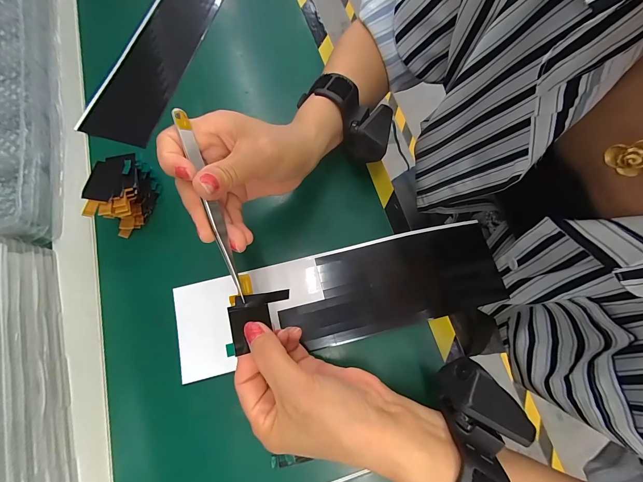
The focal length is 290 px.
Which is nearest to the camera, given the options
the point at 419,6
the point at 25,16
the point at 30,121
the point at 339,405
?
the point at 339,405

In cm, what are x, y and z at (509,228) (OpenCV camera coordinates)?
(21.3, -1.4, 33.1)

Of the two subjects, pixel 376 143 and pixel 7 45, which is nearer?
pixel 376 143

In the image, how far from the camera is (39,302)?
0.254 m

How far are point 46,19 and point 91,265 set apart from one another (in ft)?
1.083

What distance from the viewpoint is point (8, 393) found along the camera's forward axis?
20.9cm

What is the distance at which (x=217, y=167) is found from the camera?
0.614ft

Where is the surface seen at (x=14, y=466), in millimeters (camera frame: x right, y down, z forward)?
(-205, 151, 195)

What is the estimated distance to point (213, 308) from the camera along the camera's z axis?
0.889ft

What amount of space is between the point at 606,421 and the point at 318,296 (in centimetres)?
21.8

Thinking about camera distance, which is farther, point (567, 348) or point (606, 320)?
point (567, 348)

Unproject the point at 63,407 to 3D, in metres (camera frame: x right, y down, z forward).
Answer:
(-0.211, 0.137, 0.240)

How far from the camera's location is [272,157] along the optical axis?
0.649ft

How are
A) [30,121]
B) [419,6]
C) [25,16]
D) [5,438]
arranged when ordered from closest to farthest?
[5,438] → [419,6] → [30,121] → [25,16]

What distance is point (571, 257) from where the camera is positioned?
22.5 cm

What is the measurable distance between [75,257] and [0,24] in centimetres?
31.8

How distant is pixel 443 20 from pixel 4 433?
0.446m

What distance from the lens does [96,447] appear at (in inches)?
9.32

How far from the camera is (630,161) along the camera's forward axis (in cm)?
15.7

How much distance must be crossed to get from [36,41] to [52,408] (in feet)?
1.334

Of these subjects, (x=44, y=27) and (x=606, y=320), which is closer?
(x=606, y=320)

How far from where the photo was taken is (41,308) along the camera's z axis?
25.3 cm

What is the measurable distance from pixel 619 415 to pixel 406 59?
0.323 metres
